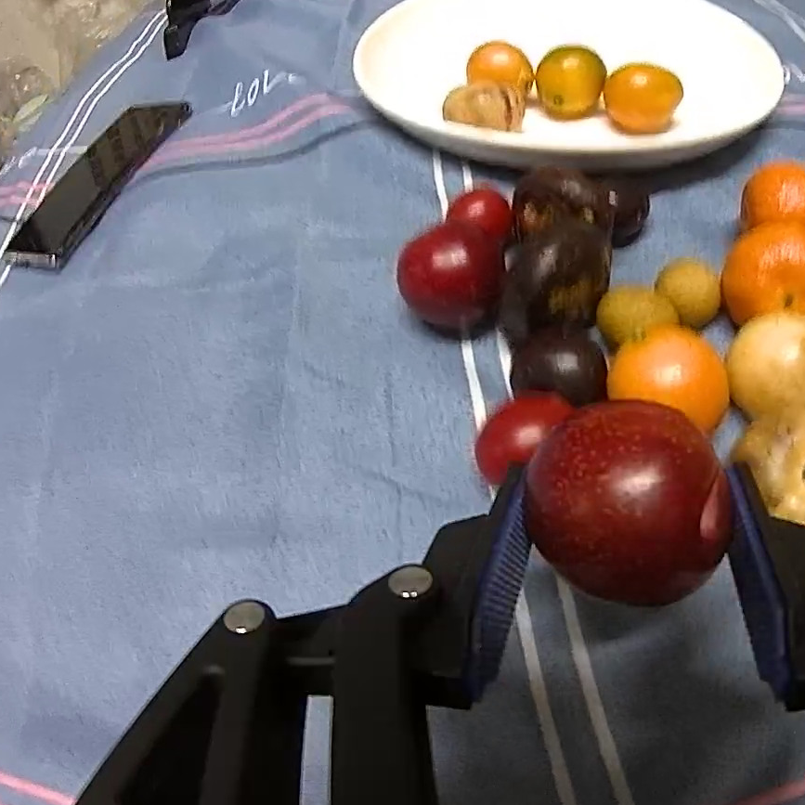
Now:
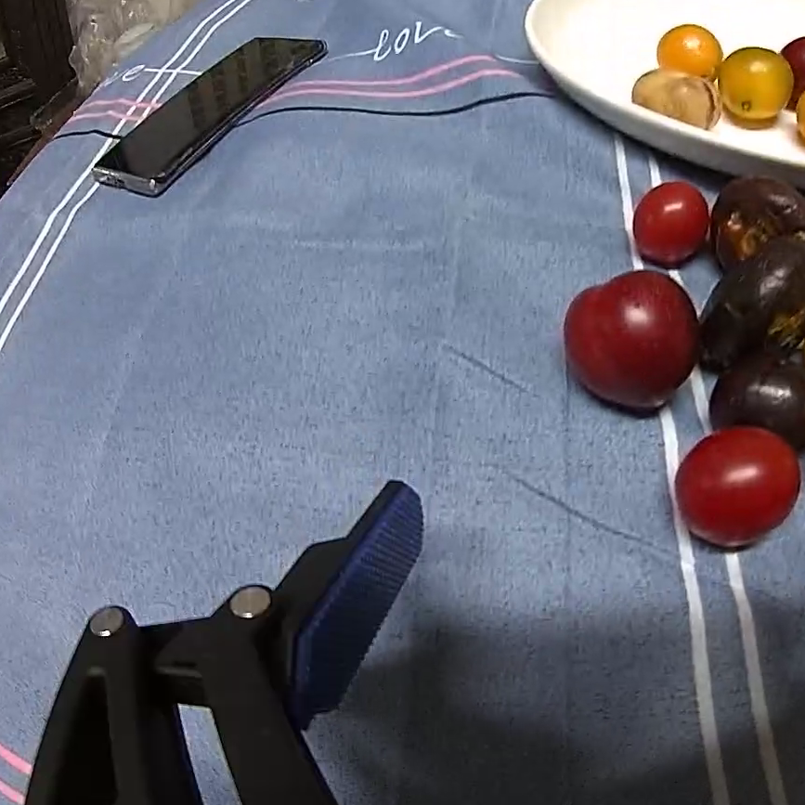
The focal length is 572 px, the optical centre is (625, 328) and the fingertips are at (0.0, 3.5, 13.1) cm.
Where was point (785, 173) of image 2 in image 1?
[582, 159]
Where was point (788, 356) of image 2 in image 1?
[584, 325]
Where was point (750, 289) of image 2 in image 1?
[528, 271]
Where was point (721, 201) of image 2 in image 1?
[517, 196]
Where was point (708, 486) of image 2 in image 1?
[499, 450]
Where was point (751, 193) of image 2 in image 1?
[540, 184]
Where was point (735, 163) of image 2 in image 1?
[534, 159]
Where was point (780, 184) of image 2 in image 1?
[564, 171]
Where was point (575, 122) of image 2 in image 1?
[398, 144]
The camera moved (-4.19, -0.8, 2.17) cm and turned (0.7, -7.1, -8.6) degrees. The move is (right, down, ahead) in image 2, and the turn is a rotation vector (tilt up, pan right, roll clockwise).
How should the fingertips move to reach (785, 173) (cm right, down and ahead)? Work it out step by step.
Same point in image 1: (582, 159)
Lens distortion: too large to triangulate
Estimated depth: about 21.9 cm
Right of the camera: about 6.5 cm
Down from the camera: about -6.3 cm
Offset = (right, down, depth) - fingertips = (6.5, -6.3, 21.9) - (0.0, 3.5, 13.1) = (6.5, -9.8, 8.8) cm
Would closing now pinch that exact spot? no
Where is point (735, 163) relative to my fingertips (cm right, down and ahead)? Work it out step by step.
Same point in image 1: (534, 159)
Lens distortion: too large to triangulate
Estimated depth: about 22.2 cm
Right of the camera: about 4.5 cm
Down from the camera: about -6.7 cm
Offset = (right, down, depth) - fingertips = (4.5, -6.7, 22.2) - (0.0, 3.5, 13.1) = (4.5, -10.2, 9.1) cm
Would closing now pinch that exact spot? no
